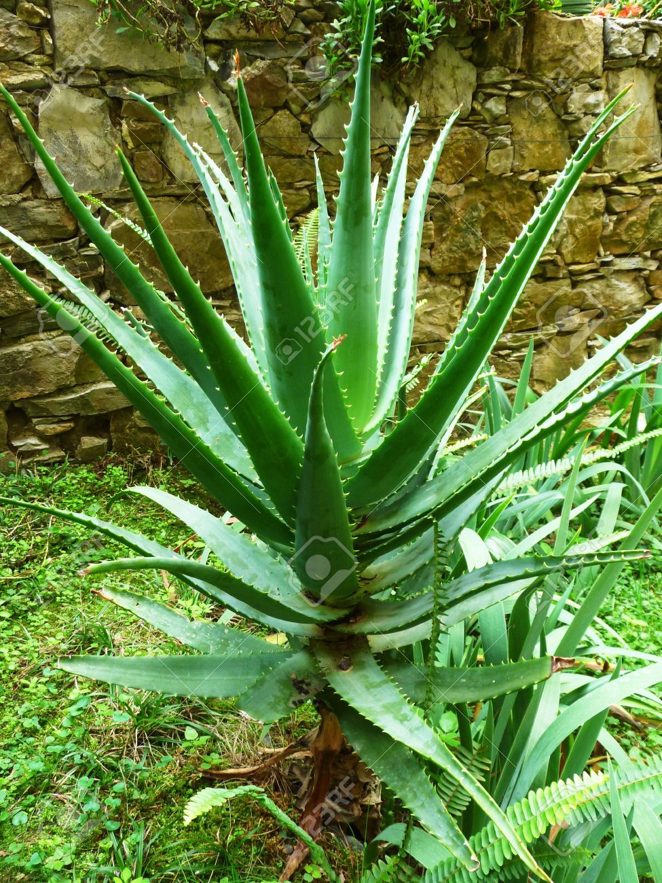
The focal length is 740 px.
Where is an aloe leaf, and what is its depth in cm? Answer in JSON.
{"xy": [468, 347], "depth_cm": 75.8}
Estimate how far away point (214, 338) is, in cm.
71.7
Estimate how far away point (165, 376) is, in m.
0.93
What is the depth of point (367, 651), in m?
0.87
